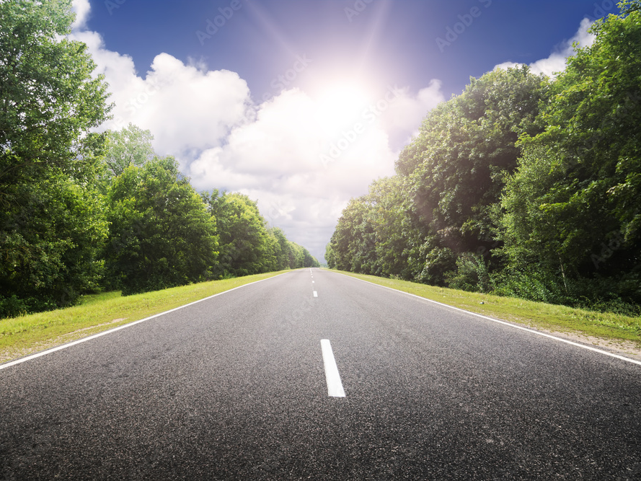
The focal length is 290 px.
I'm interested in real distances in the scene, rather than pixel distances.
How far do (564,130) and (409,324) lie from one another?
11901 mm

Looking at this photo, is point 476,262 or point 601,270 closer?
point 601,270

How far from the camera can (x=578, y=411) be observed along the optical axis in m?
2.77

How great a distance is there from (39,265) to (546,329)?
736 inches

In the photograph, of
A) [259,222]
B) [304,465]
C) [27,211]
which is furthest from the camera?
[259,222]

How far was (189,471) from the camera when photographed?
1798mm

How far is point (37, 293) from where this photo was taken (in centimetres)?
1385

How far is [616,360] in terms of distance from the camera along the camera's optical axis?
4.32 meters

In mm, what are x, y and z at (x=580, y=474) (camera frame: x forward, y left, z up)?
(1942, -1711, -1545)

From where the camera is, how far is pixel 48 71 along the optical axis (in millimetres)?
11609

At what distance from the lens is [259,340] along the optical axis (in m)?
4.95

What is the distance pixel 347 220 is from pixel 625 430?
54.5m

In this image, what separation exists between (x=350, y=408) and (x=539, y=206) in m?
13.3

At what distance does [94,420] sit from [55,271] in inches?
649

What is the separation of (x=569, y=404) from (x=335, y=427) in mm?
2404

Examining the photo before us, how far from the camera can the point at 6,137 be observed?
1135 centimetres

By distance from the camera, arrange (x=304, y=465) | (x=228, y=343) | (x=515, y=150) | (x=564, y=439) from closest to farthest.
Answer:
(x=304, y=465) < (x=564, y=439) < (x=228, y=343) < (x=515, y=150)

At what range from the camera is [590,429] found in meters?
2.47

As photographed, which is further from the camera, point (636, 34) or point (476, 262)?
point (476, 262)

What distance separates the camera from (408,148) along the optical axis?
28626mm

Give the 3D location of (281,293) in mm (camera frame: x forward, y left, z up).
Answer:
(12448, 1742, -2335)

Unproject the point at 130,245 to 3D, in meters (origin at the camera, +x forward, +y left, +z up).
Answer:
(25.40, 17.41, -0.45)

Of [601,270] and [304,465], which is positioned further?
[601,270]
